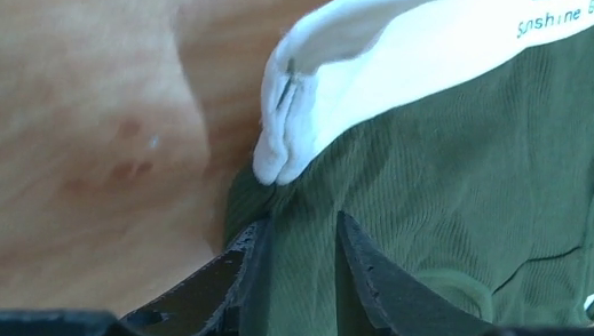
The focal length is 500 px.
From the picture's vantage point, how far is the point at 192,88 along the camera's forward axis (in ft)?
0.424

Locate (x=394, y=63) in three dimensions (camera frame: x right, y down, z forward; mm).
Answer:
(31, -33, 157)

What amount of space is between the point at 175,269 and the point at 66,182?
42 mm

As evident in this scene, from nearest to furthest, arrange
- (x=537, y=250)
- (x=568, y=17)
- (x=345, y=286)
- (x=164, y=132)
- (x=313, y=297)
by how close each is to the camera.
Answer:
1. (x=345, y=286)
2. (x=164, y=132)
3. (x=313, y=297)
4. (x=568, y=17)
5. (x=537, y=250)

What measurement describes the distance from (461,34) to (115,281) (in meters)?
0.136

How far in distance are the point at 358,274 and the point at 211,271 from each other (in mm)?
29

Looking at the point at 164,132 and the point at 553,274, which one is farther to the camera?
the point at 553,274

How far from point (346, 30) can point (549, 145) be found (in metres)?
0.138

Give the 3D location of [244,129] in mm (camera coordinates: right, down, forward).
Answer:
(-15, -11, 142)

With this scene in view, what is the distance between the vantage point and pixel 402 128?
0.579ft

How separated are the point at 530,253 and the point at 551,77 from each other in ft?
0.299

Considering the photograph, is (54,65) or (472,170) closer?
(54,65)

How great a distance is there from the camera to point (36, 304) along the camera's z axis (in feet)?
0.414

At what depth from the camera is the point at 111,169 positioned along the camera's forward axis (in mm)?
125

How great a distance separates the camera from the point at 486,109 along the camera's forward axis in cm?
19.9

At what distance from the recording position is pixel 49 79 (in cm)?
11.1

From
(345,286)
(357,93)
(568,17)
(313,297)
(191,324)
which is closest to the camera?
(191,324)

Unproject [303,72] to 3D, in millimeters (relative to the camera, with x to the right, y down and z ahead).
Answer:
(2, -26, 133)

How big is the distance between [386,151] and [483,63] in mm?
52

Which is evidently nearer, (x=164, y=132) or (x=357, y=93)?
(x=164, y=132)

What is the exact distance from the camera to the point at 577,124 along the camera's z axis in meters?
0.235

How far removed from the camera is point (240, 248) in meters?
0.112

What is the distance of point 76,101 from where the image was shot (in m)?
0.115
